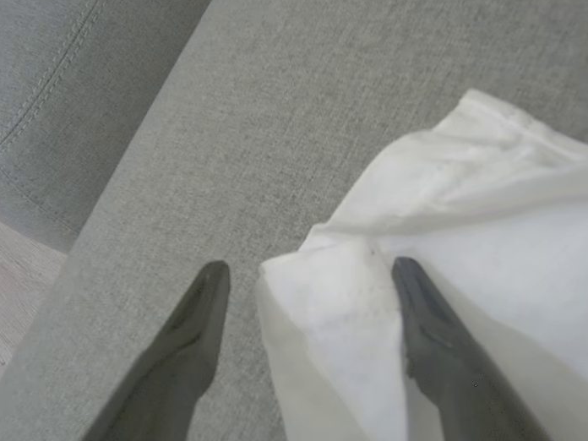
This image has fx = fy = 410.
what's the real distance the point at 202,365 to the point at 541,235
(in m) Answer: 0.077 m
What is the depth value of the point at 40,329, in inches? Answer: 6.7 in
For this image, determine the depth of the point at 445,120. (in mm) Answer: 105 mm
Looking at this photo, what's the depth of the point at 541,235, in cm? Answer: 8.8 cm
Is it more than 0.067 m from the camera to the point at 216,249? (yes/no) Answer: Yes
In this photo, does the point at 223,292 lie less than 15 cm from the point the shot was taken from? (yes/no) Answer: Yes
